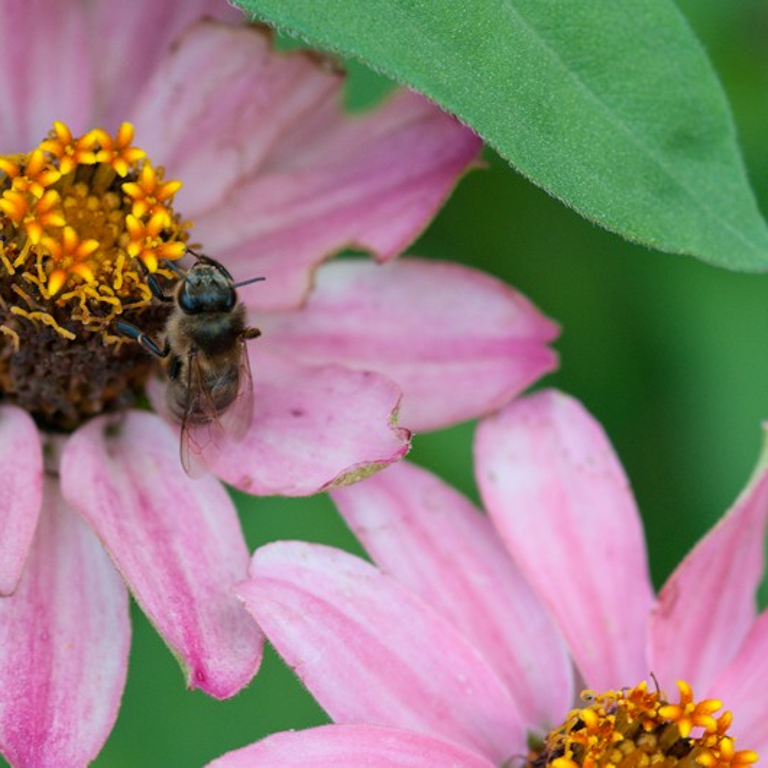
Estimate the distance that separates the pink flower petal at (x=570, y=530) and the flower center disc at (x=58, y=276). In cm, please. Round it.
About 4 centimetres.
